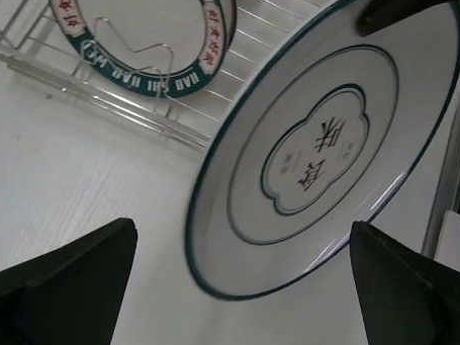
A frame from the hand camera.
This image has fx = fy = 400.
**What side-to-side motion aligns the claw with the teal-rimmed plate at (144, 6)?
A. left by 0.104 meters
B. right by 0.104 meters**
A

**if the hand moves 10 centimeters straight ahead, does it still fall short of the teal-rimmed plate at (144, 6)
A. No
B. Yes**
B

